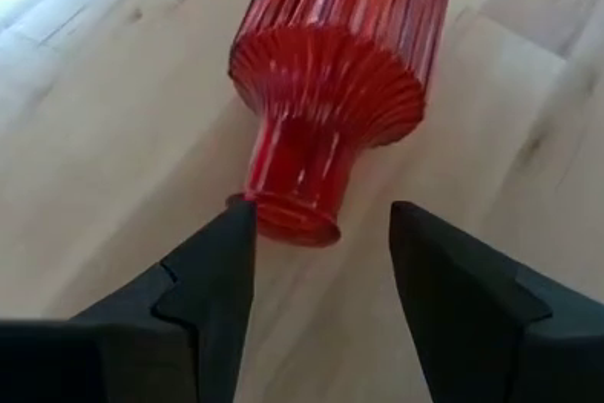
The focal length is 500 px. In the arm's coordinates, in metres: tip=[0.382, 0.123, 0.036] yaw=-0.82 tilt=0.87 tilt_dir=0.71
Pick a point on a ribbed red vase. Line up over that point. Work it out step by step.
Ribbed red vase: pixel (341, 26)
Where the gripper would land: (324, 242)
Gap right in the image: about 0.001 m
Gap up in the image: about 0.041 m
Image right, in the arm's axes = (cos(yaw), sin(yaw)) = (cos(-0.82), sin(-0.82)) = (0.682, -0.731)
Image up, in the arm's axes = (-sin(yaw), cos(yaw)) = (0.731, 0.682)
Move = gap right * image right + gap up * image up = 0.001 * (0.682, -0.731) + 0.041 * (0.731, 0.682) = (0.031, 0.027) m
Goal = tip + move = (0.382, 0.123) + (0.031, 0.027) = (0.413, 0.150) m
Length of the move = sqrt(0.031^2 + 0.027^2) = 0.041 m
Lined up before moving (within 0.02 m)? 0.041 >= 0.02, so no
